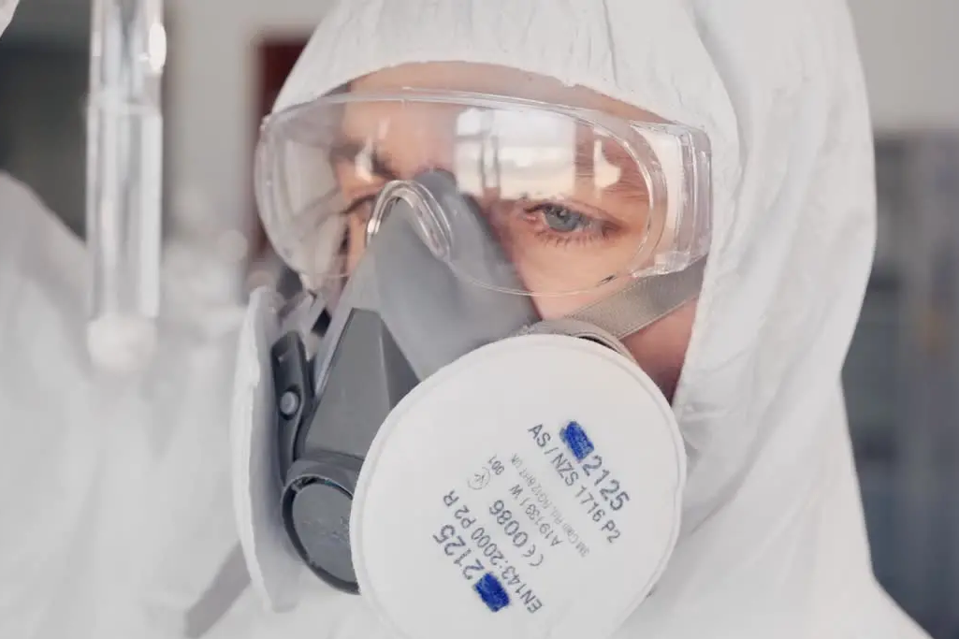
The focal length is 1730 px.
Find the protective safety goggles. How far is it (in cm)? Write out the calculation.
Pixel: (503, 173)
Endpoints: (255, 169), (708, 205)
Size in the image = √((708 - 255)² + (205 - 169)²) = 454 px
True size ≈ 13.5 cm
Distance from the camera = focal length · true size / size in the image = 1730 · 13.5 / 454 = 51.4 cm
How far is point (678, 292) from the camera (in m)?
0.520
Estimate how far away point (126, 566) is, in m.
0.554
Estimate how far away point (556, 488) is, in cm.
46.4
